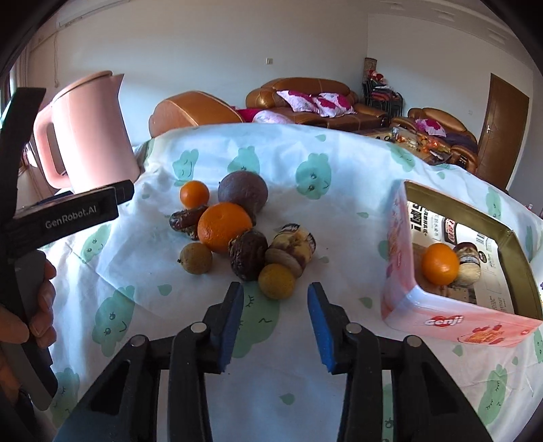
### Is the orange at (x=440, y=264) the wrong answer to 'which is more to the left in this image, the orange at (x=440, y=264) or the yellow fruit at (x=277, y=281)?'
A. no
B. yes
B. yes

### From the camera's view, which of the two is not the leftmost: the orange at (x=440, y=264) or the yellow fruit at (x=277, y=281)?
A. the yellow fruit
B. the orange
B. the orange

